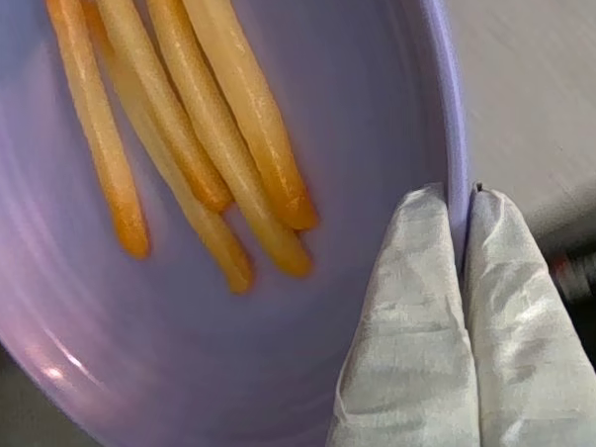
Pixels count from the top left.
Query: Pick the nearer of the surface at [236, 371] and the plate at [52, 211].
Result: the surface at [236, 371]
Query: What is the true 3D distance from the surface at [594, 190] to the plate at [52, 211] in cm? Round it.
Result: 19 cm
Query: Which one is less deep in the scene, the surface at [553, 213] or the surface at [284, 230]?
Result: the surface at [284, 230]
